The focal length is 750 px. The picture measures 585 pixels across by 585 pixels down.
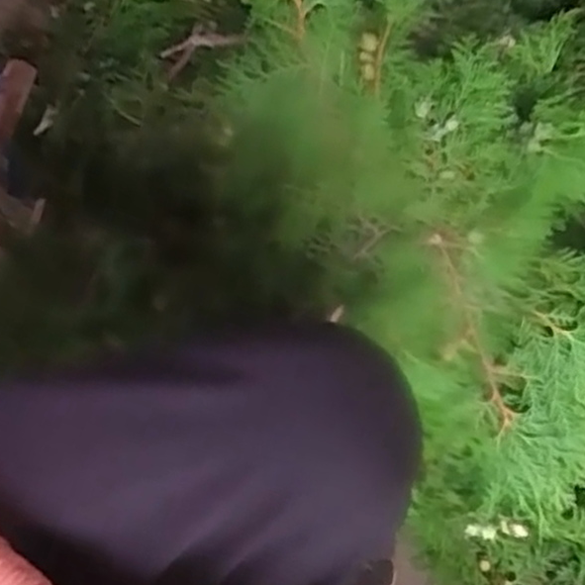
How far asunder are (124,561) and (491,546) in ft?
1.624

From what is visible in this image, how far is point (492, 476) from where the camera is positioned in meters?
0.667

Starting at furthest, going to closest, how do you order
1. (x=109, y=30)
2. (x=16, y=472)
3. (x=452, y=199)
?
(x=109, y=30)
(x=452, y=199)
(x=16, y=472)

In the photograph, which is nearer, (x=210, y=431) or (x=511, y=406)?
(x=210, y=431)

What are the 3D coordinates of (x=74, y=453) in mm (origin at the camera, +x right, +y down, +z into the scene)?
(-89, 66, 297)

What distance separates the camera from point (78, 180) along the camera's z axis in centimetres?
89.1

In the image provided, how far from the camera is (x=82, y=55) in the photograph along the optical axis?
92.6cm

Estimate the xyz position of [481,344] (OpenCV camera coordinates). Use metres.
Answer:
(0.164, 0.046, 0.667)

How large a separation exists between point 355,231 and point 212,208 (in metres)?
0.171

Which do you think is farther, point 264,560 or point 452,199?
point 452,199

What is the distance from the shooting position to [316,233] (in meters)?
0.699

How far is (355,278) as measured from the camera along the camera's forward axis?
27.12 inches

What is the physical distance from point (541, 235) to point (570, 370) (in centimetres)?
11.5

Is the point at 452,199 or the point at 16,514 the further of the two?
the point at 452,199

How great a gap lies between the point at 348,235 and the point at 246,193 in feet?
0.396

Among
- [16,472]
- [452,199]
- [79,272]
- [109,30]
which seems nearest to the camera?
[16,472]

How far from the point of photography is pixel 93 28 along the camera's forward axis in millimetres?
957

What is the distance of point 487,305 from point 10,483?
46.0 centimetres

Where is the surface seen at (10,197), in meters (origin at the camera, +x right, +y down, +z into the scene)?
(-0.342, -0.115, 0.890)

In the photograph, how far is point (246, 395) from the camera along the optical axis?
1.002 feet

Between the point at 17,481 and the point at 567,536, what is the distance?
55.8 cm

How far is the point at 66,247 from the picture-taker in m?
0.863

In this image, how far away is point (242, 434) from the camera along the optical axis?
300mm
